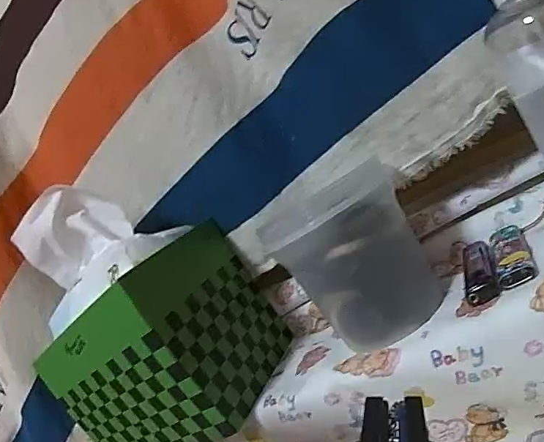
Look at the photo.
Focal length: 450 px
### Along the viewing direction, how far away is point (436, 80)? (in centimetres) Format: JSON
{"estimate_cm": 25.9}

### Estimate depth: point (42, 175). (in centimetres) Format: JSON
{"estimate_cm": 41.7}

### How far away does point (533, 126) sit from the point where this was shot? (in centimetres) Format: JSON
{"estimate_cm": 22.9}

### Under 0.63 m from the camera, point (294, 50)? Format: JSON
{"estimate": true}

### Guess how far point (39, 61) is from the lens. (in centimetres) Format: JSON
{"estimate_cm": 37.0}

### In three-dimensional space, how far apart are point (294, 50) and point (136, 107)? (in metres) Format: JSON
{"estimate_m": 0.145}

